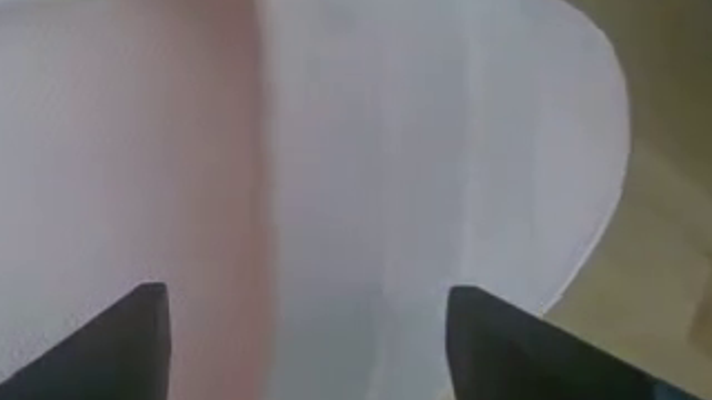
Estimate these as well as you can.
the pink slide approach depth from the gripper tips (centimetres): 0.8
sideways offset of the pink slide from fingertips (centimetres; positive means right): -0.6
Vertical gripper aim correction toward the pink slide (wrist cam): up
